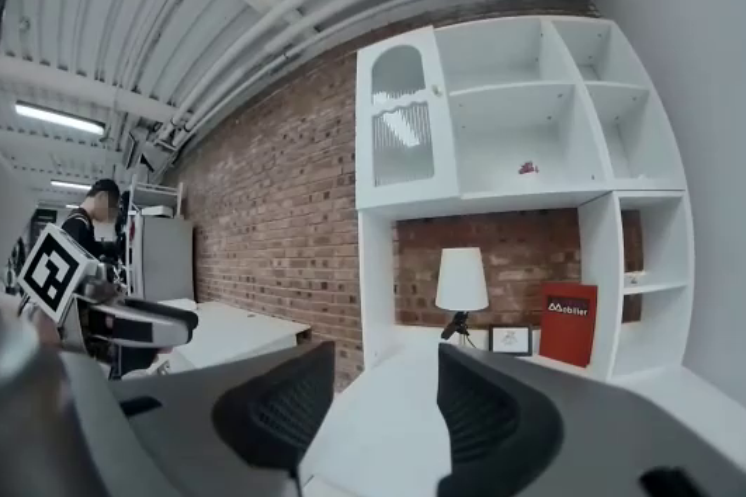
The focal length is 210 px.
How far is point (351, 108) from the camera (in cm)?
107.0
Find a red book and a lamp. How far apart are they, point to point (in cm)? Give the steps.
Red book: pixel (571, 305), depth ≈ 51.4 cm
Lamp: pixel (461, 289), depth ≈ 56.3 cm
Gap in the image plane ≈ 36.0 cm
Depth gap = 56.3 - 51.4 = 4.9 cm
Straight-line distance = sqrt(gap in the image plane^2 + depth gap^2) = sqrt(36.0^2 + 4.9^2) = 36.3 cm
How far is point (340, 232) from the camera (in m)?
1.053
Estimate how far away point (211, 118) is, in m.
1.762
